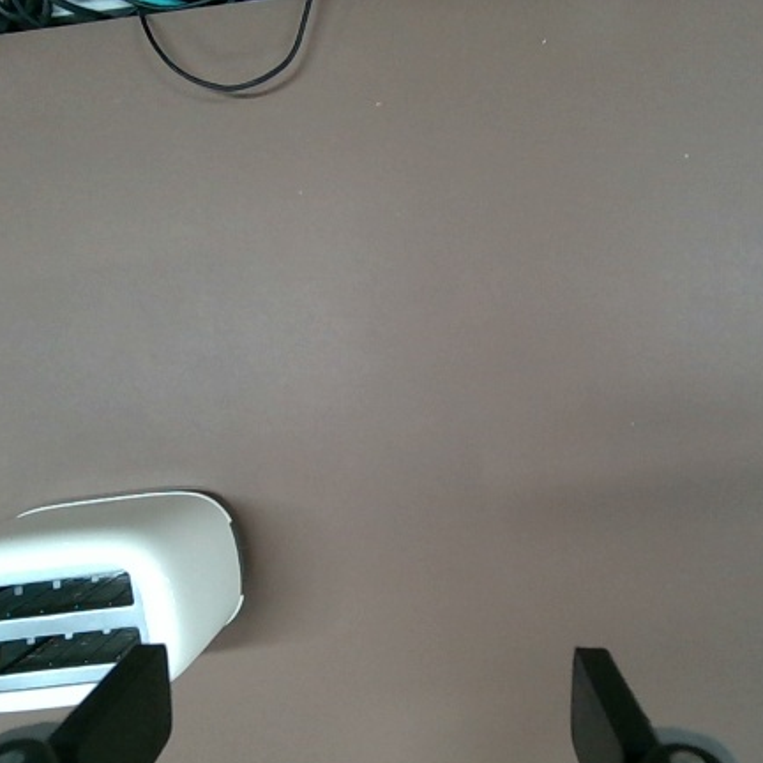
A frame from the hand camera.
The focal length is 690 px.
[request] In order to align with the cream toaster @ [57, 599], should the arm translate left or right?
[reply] left
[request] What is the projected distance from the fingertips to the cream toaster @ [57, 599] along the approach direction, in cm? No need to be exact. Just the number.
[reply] 35
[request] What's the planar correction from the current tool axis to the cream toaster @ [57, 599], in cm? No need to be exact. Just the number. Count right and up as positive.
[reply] -26, -10
